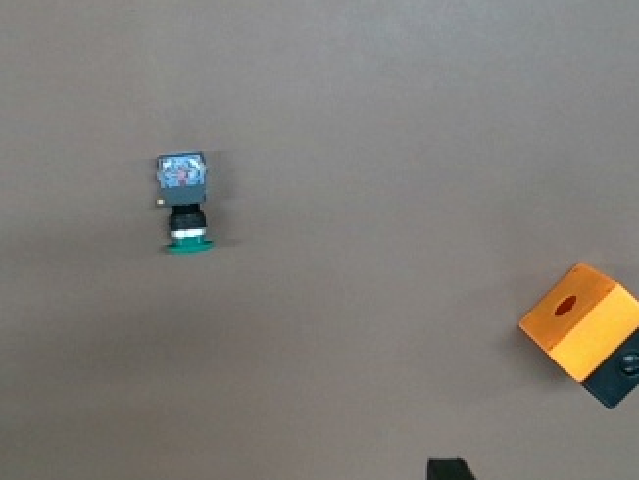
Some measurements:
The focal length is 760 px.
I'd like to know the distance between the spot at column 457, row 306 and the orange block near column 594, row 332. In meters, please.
Estimated: 0.111 m.

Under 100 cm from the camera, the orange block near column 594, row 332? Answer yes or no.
Yes.

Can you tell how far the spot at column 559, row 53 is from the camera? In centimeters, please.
Roughly 60.2 cm from the viewpoint.

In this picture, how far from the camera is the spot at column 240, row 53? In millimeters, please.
591 mm from the camera.

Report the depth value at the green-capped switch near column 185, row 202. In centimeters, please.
Its depth is about 58.4 cm.

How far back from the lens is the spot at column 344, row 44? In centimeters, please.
About 59.3 cm from the camera.

